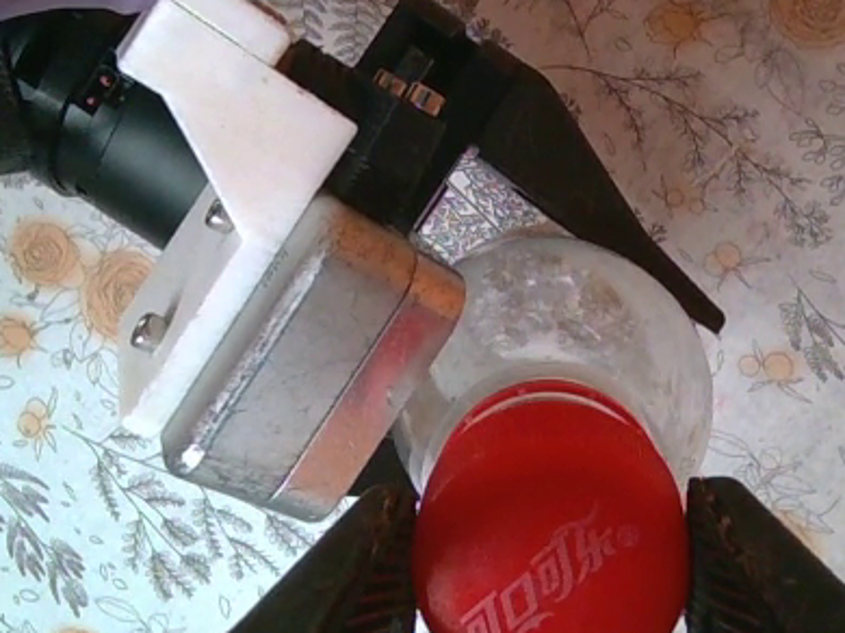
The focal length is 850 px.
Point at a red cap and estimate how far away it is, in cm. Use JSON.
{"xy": [549, 545], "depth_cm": 8.9}
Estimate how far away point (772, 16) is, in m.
0.324
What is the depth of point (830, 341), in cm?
32.5
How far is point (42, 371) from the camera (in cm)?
35.8
